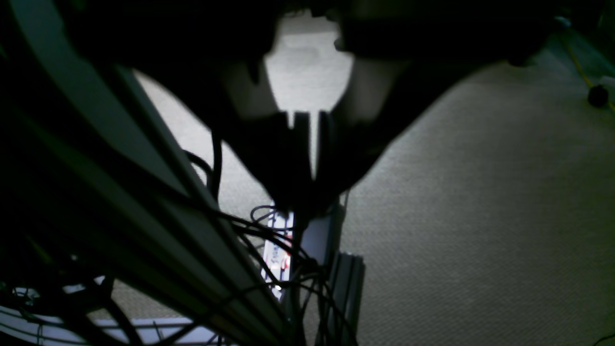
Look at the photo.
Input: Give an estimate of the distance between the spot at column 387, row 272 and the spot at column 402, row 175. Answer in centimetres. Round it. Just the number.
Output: 28
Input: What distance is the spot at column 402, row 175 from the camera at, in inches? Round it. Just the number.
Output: 27
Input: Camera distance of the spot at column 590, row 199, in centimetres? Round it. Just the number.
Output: 61
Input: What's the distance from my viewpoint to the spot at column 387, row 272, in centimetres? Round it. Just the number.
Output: 53
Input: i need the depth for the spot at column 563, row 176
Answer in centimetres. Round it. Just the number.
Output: 66
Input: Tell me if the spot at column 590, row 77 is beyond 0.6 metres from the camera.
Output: Yes
